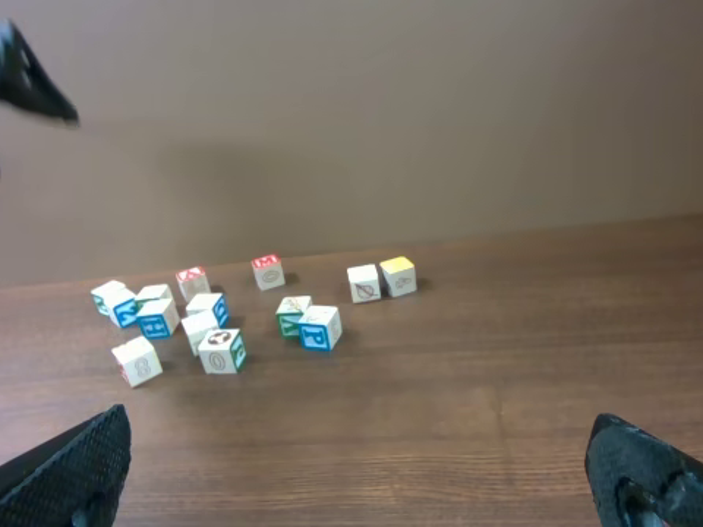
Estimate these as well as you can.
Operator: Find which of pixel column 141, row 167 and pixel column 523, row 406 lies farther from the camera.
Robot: pixel column 141, row 167
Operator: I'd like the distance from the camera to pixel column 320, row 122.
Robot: 57.0 cm
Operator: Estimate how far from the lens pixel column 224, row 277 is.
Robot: 61.9 cm
